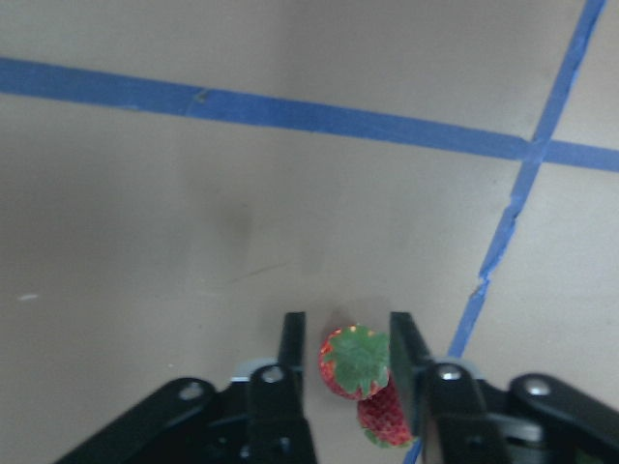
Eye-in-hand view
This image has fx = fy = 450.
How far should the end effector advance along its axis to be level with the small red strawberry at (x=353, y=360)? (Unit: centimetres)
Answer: 1.8 centimetres
